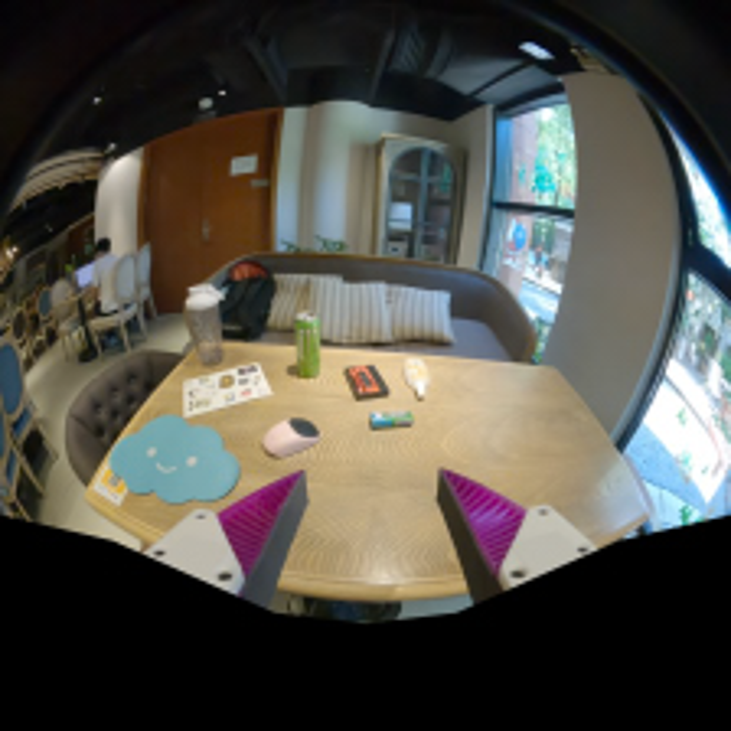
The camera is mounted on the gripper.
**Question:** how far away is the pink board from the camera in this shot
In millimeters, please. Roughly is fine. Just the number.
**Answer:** not in view

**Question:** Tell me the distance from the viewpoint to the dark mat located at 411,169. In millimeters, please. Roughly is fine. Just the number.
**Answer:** not in the image

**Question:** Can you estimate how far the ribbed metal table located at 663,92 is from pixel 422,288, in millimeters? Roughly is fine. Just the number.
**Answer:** can't see any ribbed metal table

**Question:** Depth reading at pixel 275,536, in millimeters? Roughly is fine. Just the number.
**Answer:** 95

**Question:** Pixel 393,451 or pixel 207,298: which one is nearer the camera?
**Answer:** pixel 393,451

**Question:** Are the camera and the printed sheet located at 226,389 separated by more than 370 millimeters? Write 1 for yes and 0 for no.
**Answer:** 1

